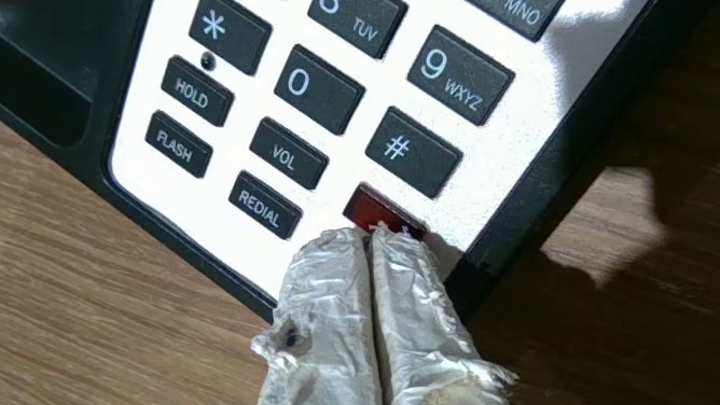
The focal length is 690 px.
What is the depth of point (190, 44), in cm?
12.1
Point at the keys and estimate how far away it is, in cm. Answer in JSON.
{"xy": [323, 87], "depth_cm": 11.4}
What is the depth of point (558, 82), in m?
0.100
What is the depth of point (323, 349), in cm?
9.4
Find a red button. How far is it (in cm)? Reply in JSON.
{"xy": [378, 208], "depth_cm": 11.7}
